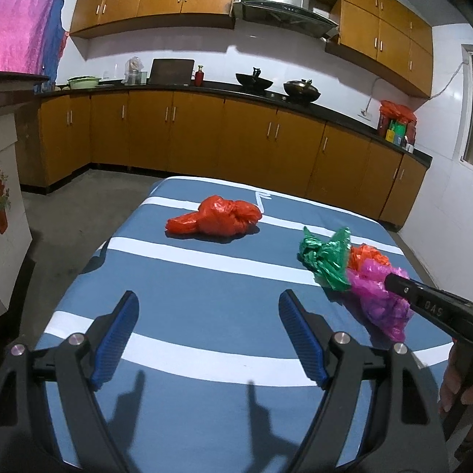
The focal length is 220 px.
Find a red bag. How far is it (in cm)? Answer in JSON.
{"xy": [218, 217], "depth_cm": 29.2}
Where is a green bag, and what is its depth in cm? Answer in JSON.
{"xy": [327, 258], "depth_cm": 25.7}
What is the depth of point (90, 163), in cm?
181.7
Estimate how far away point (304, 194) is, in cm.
166.7
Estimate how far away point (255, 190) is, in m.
0.476
